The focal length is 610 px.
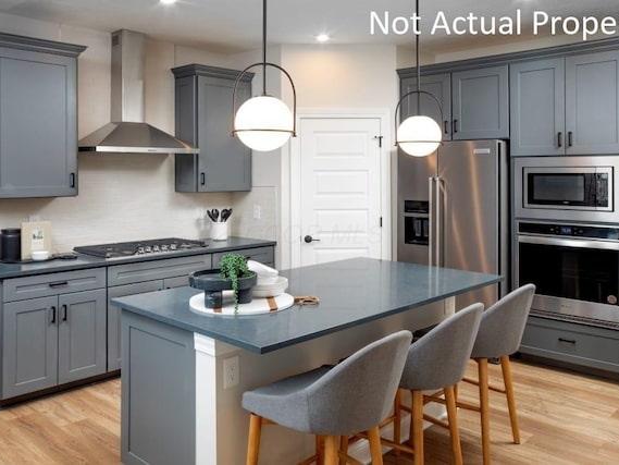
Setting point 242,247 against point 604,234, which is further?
point 242,247

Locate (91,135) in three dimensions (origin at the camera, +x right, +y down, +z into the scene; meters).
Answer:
(-1.64, -0.73, 4.59)

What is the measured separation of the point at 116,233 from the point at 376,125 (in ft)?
7.81

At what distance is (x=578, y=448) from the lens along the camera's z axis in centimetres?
332

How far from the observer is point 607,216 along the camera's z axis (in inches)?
167

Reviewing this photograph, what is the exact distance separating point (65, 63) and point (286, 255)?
233 centimetres

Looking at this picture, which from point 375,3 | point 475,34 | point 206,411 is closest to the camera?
point 206,411

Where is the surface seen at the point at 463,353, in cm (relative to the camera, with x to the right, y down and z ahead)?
(68, 53, 269)

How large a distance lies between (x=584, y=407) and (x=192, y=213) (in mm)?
3522

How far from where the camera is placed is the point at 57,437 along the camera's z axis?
3490mm

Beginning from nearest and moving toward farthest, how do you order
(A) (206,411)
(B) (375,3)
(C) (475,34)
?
(A) (206,411) < (B) (375,3) < (C) (475,34)

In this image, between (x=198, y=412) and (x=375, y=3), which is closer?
(x=198, y=412)

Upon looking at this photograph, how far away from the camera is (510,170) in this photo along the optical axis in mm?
4744

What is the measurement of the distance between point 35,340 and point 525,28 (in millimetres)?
4267

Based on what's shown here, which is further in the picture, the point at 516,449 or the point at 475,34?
the point at 475,34

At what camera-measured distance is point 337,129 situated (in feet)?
17.4

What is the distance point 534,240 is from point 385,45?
6.86 ft

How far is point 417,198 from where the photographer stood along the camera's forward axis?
5139 mm

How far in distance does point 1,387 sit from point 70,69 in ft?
7.10

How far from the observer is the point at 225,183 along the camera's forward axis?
5.41 m

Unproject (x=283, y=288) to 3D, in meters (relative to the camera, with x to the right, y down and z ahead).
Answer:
(-0.13, 0.27, 2.94)

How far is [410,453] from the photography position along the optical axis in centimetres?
295

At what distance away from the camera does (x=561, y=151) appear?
446 cm
